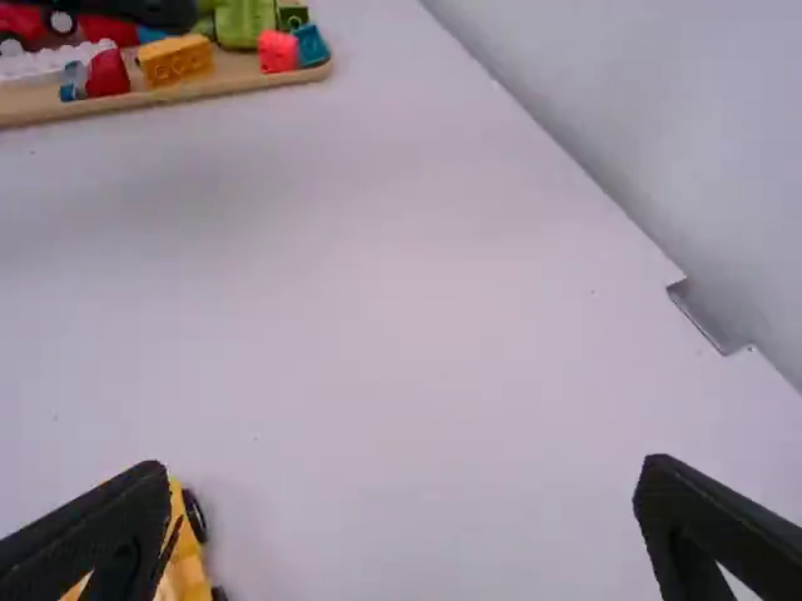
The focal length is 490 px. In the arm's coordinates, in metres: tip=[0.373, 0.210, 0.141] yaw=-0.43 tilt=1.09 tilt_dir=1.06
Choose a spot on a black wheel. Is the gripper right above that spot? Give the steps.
Black wheel: pixel (191, 501)
Going straight down, the gripper lands at: (357, 593)
Error right in the picture ~ -0.084 m
Error up in the picture ~ 0.037 m
Picture right, in the arm's axes = (cos(yaw), sin(yaw)) = (cos(-0.43), sin(-0.43)) = (0.909, -0.417)
Picture up, in the arm's axes = (-sin(yaw), cos(yaw)) = (0.417, 0.909)
Move = error right * picture right + error up * picture up = -0.084 * (0.909, -0.417) + 0.037 * (0.417, 0.909) = (-0.061, 0.069) m
Target = tip + move = (0.373, 0.210) + (-0.061, 0.069) = (0.312, 0.279) m
Length of the move = sqrt((-0.061)**2 + 0.069**2) = 0.092 m
Lined up (within 0.02 m)? 0.092 >= 0.02, so no
